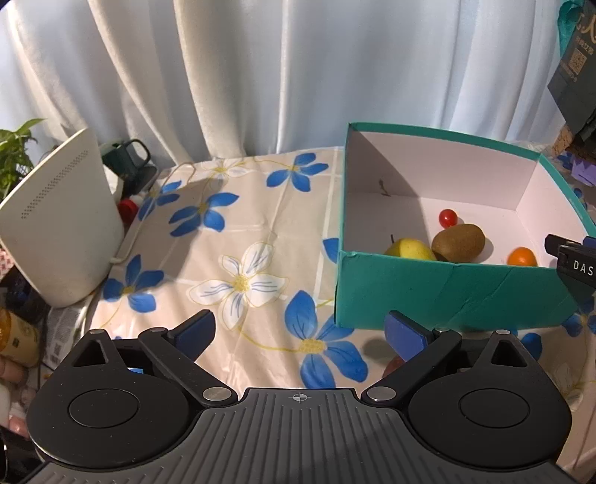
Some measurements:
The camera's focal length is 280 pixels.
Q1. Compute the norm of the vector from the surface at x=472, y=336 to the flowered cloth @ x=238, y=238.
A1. 288 millimeters

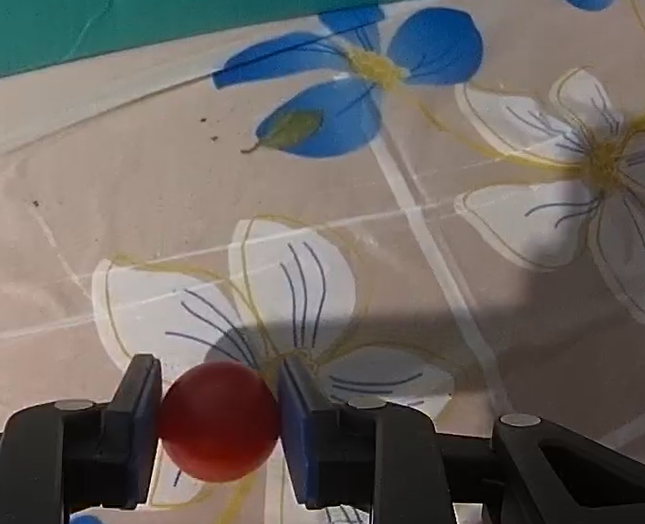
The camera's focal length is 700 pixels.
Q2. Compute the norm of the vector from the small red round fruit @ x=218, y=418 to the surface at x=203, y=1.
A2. 150 millimeters

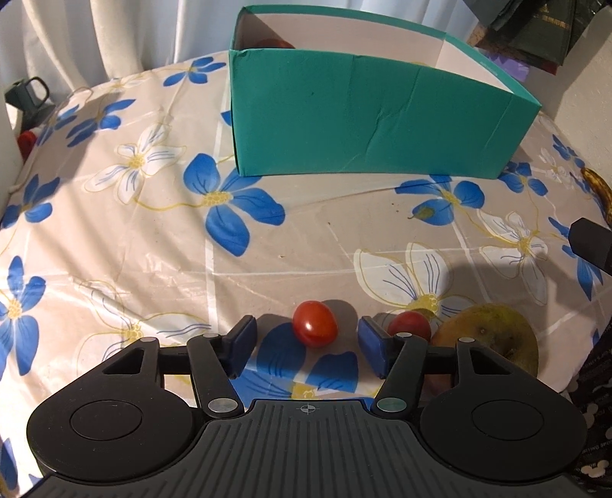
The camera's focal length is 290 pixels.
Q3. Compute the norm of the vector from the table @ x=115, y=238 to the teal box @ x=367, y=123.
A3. 211 millimeters

